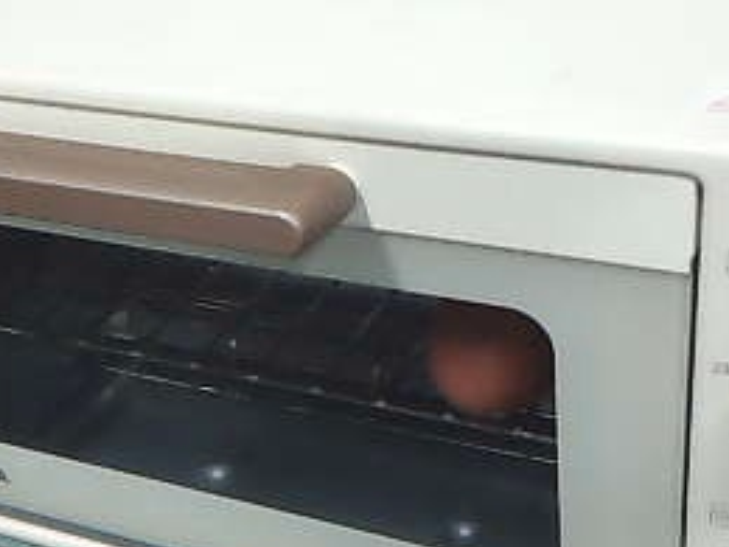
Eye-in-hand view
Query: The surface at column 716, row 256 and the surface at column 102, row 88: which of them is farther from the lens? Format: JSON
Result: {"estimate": "surface at column 102, row 88"}
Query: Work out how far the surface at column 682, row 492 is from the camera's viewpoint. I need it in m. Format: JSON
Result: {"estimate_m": 0.306}
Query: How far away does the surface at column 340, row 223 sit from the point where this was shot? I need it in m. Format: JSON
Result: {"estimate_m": 0.304}
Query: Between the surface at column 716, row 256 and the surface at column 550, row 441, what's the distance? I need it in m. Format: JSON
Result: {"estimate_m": 0.077}
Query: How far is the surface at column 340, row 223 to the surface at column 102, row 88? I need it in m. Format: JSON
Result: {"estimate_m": 0.069}
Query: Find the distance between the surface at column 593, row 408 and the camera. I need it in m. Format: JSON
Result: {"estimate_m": 0.304}
